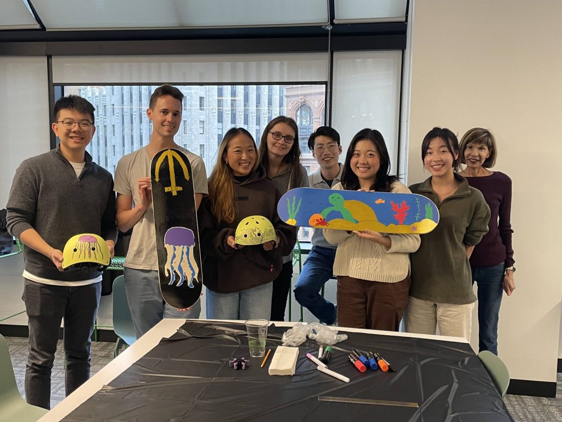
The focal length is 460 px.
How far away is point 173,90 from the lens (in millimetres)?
2088

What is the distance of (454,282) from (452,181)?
46 cm

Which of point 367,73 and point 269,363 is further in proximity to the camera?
point 367,73

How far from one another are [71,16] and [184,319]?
2657 mm

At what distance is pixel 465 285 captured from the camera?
80.2 inches

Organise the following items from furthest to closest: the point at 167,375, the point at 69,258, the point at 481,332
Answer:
the point at 481,332, the point at 69,258, the point at 167,375

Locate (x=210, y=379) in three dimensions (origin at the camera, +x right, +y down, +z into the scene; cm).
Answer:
(-21, 50, 136)

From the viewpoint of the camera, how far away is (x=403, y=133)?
317cm

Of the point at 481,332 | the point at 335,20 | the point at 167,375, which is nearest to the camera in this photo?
the point at 167,375

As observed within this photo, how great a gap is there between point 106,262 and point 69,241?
167mm

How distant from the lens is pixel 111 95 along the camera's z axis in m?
3.62

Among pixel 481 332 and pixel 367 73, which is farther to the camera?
pixel 367 73

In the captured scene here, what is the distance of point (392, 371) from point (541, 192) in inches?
72.9

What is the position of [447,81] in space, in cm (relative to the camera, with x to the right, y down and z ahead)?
(98, -77, 269)

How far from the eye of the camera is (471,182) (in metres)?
2.33

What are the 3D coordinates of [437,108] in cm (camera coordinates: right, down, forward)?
(93, -61, 271)

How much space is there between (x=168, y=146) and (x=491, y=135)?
5.36ft

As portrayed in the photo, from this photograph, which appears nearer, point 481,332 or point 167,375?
point 167,375

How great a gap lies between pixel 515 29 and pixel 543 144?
2.25 ft

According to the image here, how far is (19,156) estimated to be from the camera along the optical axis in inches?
142

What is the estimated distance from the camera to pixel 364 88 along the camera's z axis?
3236mm

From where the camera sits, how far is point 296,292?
106 inches

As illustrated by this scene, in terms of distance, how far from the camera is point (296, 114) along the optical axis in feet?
11.5
